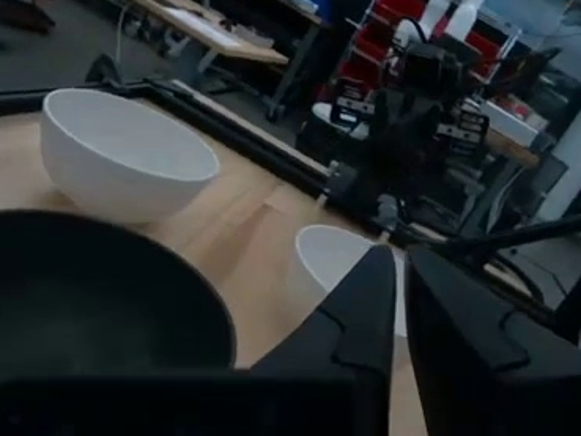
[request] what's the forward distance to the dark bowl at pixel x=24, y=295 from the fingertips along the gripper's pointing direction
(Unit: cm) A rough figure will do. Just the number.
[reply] 13
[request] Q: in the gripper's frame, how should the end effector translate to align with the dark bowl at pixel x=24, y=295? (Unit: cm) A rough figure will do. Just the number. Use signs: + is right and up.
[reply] -19, -9
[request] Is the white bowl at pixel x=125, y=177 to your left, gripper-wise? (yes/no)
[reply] yes
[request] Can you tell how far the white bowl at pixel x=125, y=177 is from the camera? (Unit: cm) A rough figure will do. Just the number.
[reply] 38
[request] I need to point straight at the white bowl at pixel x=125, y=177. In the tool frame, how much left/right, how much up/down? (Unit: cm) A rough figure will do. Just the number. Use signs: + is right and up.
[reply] -18, -7
